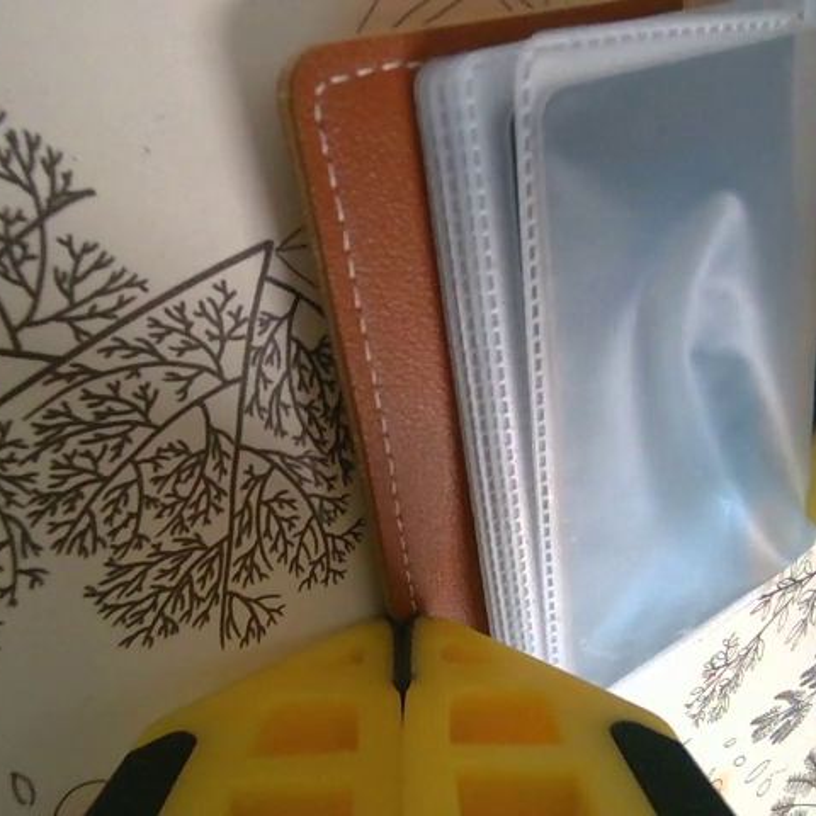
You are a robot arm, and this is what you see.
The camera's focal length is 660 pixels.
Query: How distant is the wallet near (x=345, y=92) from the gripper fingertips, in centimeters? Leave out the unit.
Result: 7.2
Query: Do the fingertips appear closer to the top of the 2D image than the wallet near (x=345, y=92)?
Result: no
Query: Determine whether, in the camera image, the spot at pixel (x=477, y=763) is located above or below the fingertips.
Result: below
